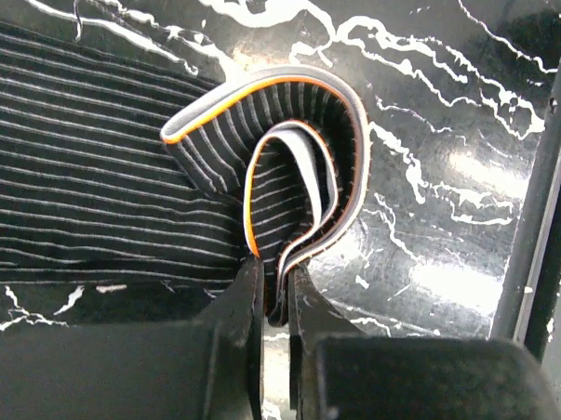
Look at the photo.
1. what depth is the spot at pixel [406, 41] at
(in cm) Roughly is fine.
19 cm
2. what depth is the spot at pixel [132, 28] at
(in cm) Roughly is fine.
15 cm
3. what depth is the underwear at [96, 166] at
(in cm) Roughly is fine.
14 cm
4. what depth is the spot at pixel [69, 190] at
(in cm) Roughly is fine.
14 cm
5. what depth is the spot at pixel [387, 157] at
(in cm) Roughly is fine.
19 cm
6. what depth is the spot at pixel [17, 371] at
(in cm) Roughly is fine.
3 cm
